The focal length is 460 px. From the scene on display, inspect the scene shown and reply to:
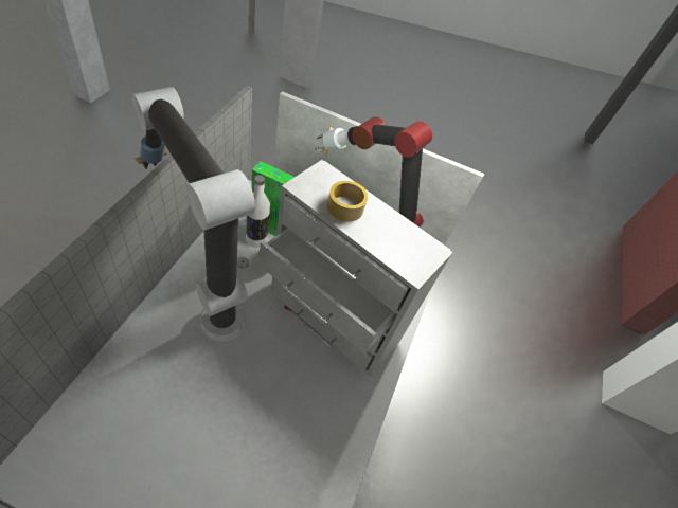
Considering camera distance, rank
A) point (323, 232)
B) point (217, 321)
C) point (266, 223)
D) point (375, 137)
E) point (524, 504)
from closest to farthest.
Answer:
point (323, 232) < point (217, 321) < point (375, 137) < point (266, 223) < point (524, 504)

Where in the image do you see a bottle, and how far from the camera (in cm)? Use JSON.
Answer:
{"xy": [260, 216], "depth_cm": 152.6}

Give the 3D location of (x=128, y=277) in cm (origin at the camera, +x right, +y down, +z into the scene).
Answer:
(-59.5, 6.8, 131.5)

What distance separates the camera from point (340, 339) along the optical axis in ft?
4.582

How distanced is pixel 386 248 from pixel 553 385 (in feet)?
5.146

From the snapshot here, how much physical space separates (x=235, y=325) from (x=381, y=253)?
1.873 feet

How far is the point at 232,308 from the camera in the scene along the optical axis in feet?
4.418

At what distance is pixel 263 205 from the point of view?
1505 millimetres

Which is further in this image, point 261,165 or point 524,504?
point 524,504

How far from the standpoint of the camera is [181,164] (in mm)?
1080

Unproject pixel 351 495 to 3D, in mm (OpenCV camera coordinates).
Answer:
(32, 633, 1214)

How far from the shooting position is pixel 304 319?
1.480 m

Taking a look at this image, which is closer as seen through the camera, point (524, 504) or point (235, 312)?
point (235, 312)

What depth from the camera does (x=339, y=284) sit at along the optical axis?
1307 mm

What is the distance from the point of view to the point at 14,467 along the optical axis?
3.693ft

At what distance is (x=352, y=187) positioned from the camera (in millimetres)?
1161

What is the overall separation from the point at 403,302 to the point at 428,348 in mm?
1139

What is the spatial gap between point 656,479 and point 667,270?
98.2cm
